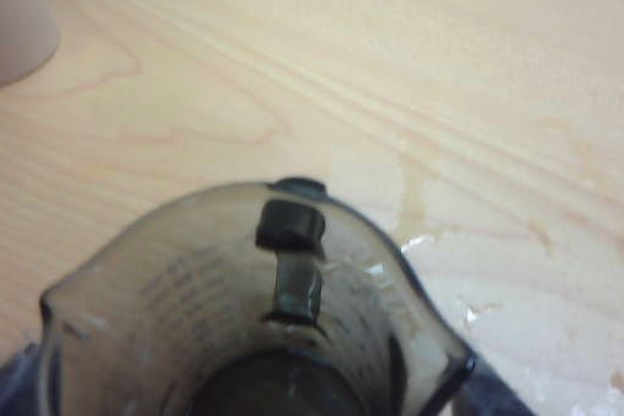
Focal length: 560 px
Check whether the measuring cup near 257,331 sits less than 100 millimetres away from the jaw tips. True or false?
true
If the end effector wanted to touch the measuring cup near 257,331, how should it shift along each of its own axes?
left: 2 millimetres; down: 32 millimetres; forward: 30 millimetres
